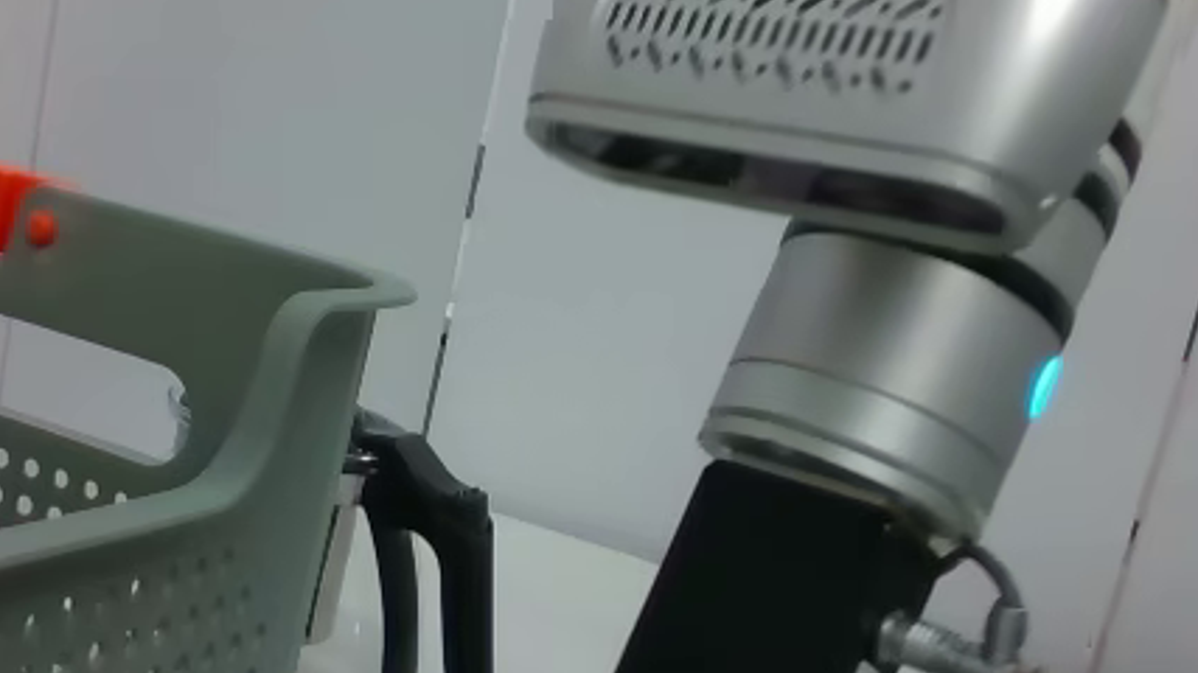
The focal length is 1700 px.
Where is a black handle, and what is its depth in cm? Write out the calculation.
Position in the image: (411, 500)
Opposite edges: (381, 587), (493, 577)
Size in the image = sqrt((493 - 381)^2 + (587 - 577)^2) = 112 px
Actual size: about 4.0 cm
Distance from the camera = focal length * actual size / size in the image = 1700 * 4.0 / 112 = 60.7 cm
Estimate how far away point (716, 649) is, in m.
0.320
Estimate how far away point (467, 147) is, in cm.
96.1
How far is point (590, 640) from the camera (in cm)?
79.2
